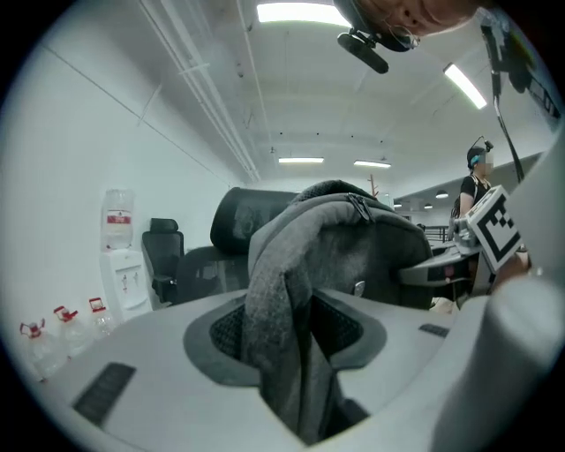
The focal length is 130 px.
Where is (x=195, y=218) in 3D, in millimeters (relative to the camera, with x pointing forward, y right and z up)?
(1855, -1343, 126)

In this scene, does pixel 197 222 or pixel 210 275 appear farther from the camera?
pixel 197 222

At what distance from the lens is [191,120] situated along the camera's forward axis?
1.494 m

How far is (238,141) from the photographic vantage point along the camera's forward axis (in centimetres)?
222.6

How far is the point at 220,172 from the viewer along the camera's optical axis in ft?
8.609

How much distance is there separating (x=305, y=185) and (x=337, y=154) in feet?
5.095

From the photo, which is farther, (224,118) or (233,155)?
(233,155)

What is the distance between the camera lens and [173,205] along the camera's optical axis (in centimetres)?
140.6

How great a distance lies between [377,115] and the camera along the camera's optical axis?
2.221 metres

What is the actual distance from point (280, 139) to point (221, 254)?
13.491 feet

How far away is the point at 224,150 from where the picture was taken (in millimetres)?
2754

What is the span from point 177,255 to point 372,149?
5.238 m

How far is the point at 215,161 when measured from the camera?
94.96 inches

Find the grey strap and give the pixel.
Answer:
[290,354]

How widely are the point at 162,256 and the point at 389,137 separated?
553.0 centimetres

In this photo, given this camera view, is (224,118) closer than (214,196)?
Yes

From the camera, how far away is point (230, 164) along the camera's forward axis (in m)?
3.136

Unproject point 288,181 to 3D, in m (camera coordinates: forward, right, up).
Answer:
(4.334, 0.186, 1.513)
